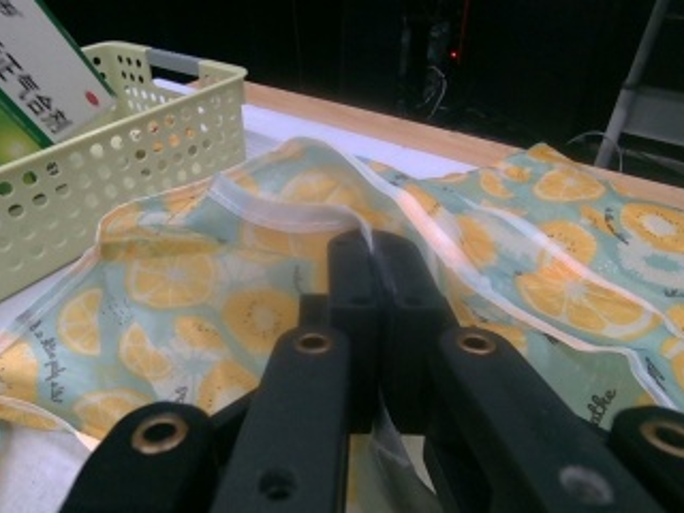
Find the real distance, not the image one, between the spot at pixel (x=122, y=377) and the spot at pixel (x=631, y=86).
A) 3.3 metres
B) 1.6 metres
Answer: B)
How far is the spot at pixel (x=345, y=33) from the spot at pixel (x=259, y=22)?
A) 0.3 metres
B) 0.1 metres
Answer: A)
How far off is the spot at pixel (x=610, y=142) from the spot at pixel (x=422, y=293)?
A) 1.2 metres
B) 3.2 metres
C) 1.6 metres
D) 2.3 metres
Answer: C)
For this photo, is the spot at pixel (x=610, y=142) or the spot at pixel (x=122, y=377) closer to the camera?
A) the spot at pixel (x=610, y=142)
B) the spot at pixel (x=122, y=377)
Answer: B)
depth from camera for the spot at pixel (x=223, y=107)
A) 0.4 metres
B) 0.7 metres
Answer: A)
Which is nearer in depth, the spot at pixel (x=422, y=293) or the spot at pixel (x=345, y=33)?
A) the spot at pixel (x=422, y=293)
B) the spot at pixel (x=345, y=33)
Answer: A)
